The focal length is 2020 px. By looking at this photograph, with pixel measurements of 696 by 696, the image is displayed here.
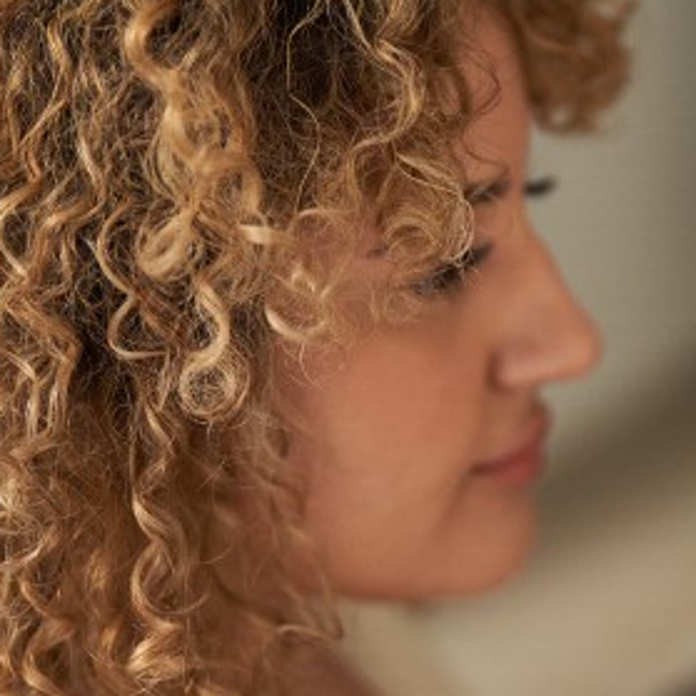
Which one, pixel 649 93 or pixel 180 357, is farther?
pixel 649 93

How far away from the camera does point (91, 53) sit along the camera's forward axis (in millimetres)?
619

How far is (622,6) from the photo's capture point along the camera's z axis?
0.83m

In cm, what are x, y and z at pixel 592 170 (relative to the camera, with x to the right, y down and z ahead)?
(16, -11, 130)

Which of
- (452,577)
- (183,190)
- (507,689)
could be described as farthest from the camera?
(507,689)

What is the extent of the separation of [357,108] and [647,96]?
2.39ft

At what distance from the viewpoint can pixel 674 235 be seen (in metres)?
1.40

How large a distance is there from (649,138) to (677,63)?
0.17 feet

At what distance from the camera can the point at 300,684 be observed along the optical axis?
75 centimetres

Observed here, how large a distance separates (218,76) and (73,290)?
0.08 meters

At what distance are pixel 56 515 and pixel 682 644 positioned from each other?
652 millimetres

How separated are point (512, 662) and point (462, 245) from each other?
1.94ft

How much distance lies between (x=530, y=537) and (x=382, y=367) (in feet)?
0.49

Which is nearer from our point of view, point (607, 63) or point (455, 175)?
point (455, 175)

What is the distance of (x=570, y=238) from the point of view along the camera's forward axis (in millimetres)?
1296

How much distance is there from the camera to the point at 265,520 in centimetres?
68

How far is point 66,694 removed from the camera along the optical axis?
0.65 metres

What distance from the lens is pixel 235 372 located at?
625 mm

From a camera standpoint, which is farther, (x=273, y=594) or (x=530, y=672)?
(x=530, y=672)

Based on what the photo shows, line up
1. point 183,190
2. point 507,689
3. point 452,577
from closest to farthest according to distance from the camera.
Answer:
point 183,190 → point 452,577 → point 507,689

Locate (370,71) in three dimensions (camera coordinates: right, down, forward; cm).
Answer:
(1, -9, 64)

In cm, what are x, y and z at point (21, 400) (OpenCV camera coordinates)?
(-10, 2, 62)

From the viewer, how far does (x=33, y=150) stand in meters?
0.62
